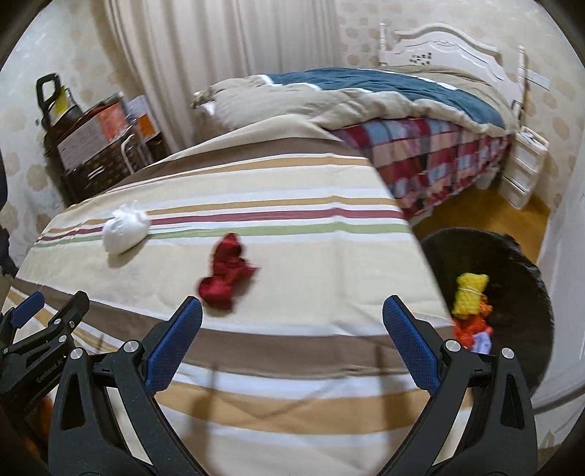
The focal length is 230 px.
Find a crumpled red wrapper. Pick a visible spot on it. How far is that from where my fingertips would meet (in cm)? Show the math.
Where the fingertips would meet: pixel (295, 298), depth ≈ 12.9 cm
Crumpled red wrapper: pixel (225, 278), depth ≈ 15.2 cm
Ahead = object depth - fingertip depth = 15.2 - 12.9 = 2.3 cm
Right of the fingertips ≈ -4.9 cm
Down from the fingertips ≈ -0.7 cm
Distance = √(ahead² + right² + down²) = √(2.3² + (-4.9)² + (-0.7)²) = 5.5 cm
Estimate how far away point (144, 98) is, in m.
1.157
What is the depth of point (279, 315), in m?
0.143
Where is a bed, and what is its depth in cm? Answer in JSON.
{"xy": [384, 95], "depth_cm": 42.0}
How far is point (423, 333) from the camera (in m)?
0.073
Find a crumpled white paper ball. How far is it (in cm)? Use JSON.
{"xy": [125, 230], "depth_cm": 18.9}
